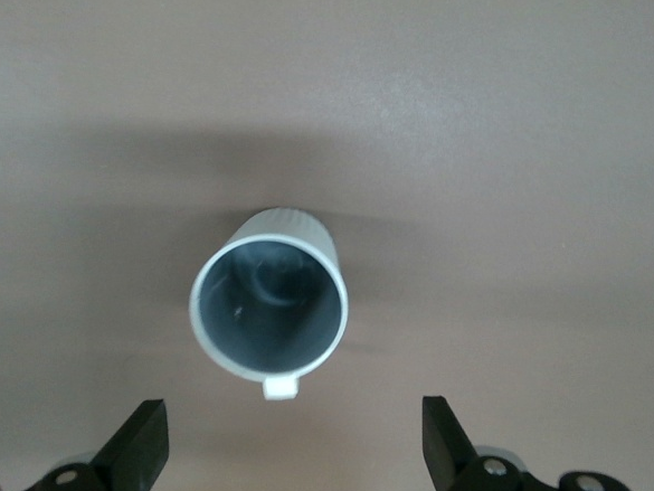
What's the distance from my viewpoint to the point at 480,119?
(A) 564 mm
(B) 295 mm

(B) 295 mm

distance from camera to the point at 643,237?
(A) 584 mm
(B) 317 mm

(B) 317 mm

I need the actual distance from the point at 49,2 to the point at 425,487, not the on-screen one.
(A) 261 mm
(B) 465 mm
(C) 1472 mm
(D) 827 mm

(B) 465 mm

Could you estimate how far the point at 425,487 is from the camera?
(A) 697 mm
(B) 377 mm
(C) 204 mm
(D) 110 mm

(B) 377 mm

